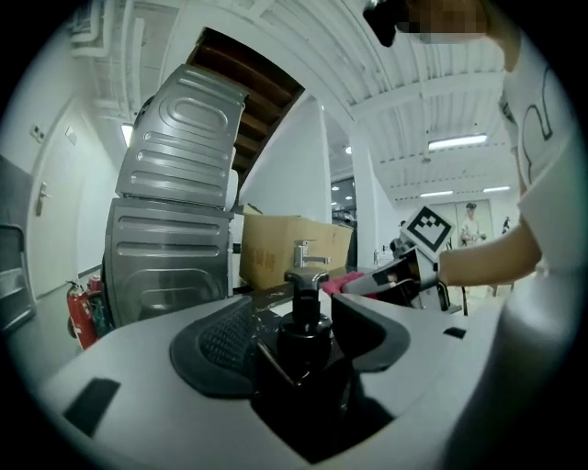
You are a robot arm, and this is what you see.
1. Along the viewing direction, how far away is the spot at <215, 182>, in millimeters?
570mm
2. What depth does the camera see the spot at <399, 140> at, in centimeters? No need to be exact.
204cm
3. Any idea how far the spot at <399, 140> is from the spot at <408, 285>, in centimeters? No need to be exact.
329cm
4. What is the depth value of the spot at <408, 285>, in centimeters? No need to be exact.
16cm
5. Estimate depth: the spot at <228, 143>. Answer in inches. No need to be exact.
24in
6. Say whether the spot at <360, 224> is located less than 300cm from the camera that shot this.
yes
